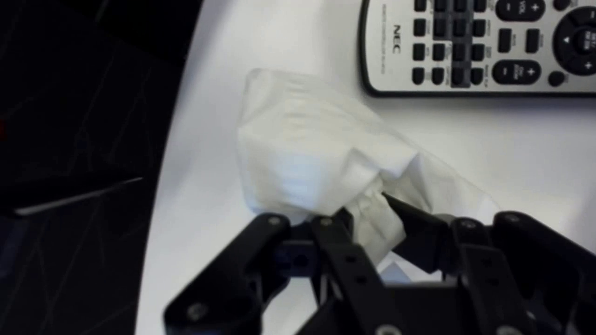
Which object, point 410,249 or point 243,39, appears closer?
point 410,249

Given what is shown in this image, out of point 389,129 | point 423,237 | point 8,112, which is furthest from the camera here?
point 8,112

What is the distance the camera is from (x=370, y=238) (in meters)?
0.137

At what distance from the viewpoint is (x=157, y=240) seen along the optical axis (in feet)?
0.592

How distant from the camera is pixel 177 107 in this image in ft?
0.567

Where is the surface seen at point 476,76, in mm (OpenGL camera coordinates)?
(84, 44, -164)

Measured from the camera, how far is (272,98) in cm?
14.9

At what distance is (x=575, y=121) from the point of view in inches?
7.09

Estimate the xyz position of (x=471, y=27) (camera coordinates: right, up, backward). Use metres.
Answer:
(0.080, 0.067, -0.161)

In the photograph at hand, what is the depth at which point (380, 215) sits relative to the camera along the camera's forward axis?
0.139 metres

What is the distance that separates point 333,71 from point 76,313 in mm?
1069

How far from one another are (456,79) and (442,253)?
0.086m

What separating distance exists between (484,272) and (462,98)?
10.7 cm

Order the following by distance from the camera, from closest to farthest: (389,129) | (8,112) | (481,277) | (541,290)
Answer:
(481,277) → (541,290) → (389,129) → (8,112)

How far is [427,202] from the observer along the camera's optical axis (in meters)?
0.154

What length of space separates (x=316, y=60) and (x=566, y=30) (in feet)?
0.388

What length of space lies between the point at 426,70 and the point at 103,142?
948 millimetres

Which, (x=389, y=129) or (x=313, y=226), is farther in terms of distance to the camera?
(x=389, y=129)

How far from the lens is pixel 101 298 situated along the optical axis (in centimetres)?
92.1

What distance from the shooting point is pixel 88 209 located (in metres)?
0.904

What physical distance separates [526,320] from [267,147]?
10.1 centimetres

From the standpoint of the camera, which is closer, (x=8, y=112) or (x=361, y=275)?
(x=361, y=275)

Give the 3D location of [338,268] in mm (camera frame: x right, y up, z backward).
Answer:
(10, -26, -91)
